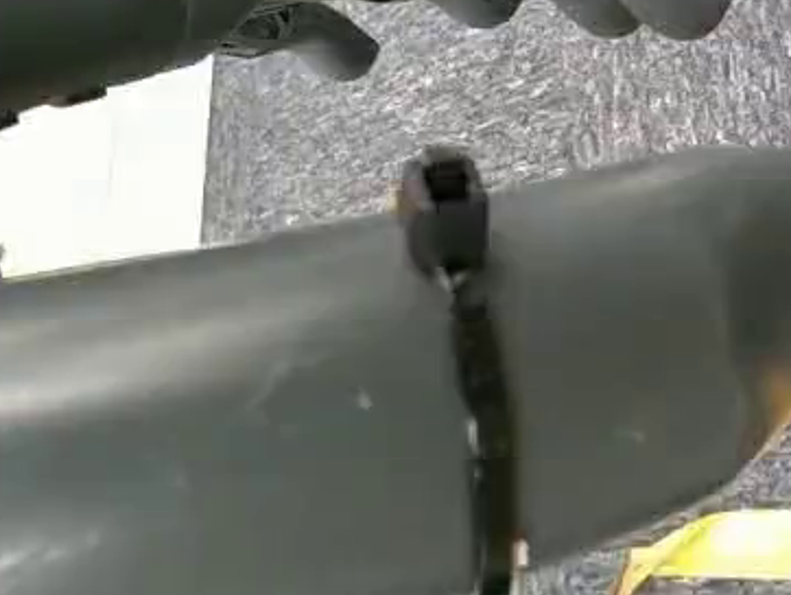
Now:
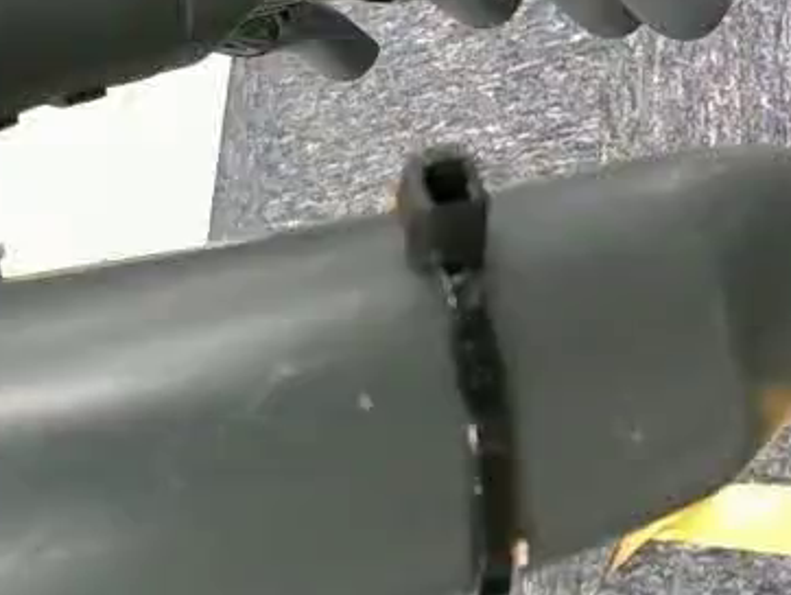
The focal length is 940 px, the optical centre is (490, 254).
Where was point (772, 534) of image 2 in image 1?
[767, 560]
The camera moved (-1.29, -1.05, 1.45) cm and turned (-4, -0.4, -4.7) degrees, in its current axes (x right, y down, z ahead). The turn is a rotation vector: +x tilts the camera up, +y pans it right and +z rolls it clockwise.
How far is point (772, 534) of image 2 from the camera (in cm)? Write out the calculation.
In image 1: (767, 560)
Lens distortion: small
Without the rotation = (767, 560) rotated by (4, 0.4, 4.7) degrees = (745, 511)
Disparity in x = 745 - 772 = -27 px
Pixels from centre = 745 - 490 = 255 px
Depth = (focal length * move right - pixels from centre * move ahead) / disparity = (940 * (-1.29) - 255 * 1.45) / (-27) = (-1212.6 - 369.75) / (-27) = -1582.35 / (-27) = 58.6 cm
